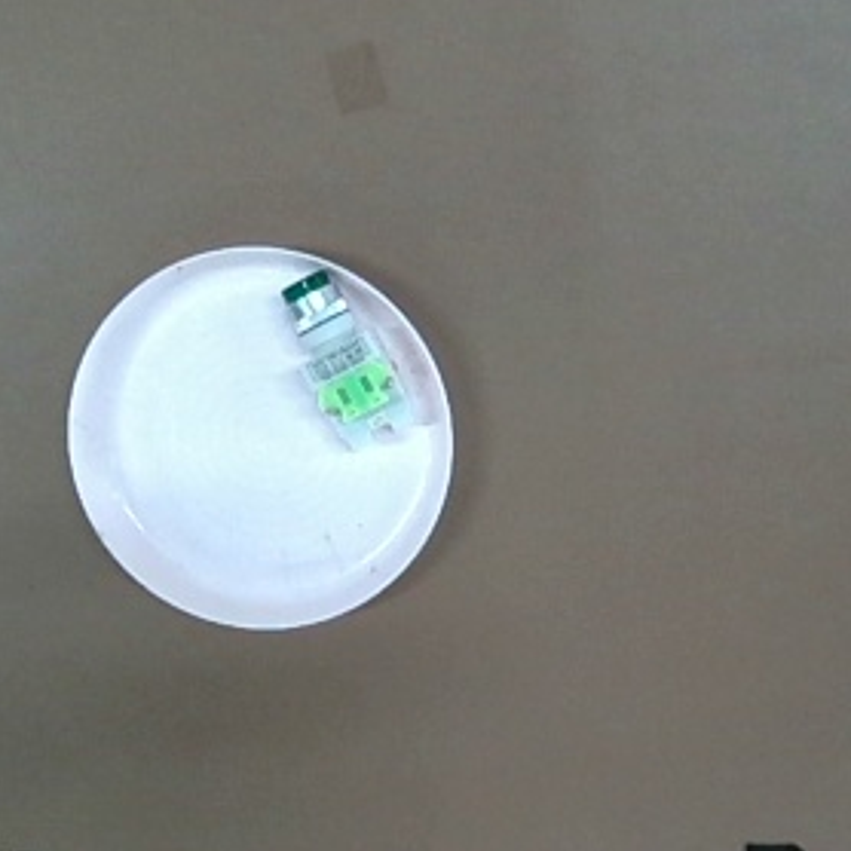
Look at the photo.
What's the minimum gripper opening that fits around the white plate at (224,491)? (Unit: cm)
About 18.5 cm, judging by the image.

What's the distance from my viewpoint to the white plate at (224,491)? (Unit: cm)
58.5 cm, roughly.

